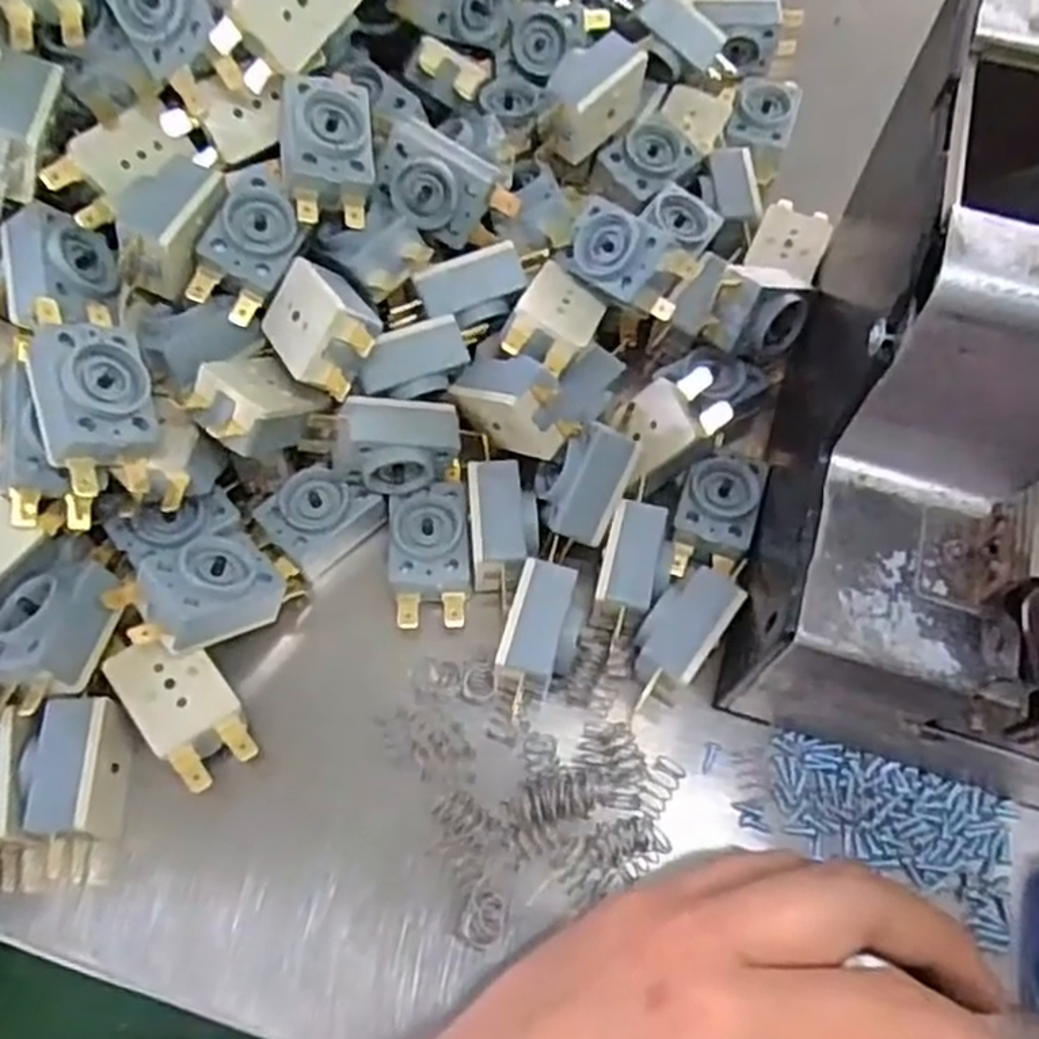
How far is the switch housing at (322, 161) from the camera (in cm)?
28.4
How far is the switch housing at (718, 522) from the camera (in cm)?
30.1
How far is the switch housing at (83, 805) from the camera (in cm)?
25.8
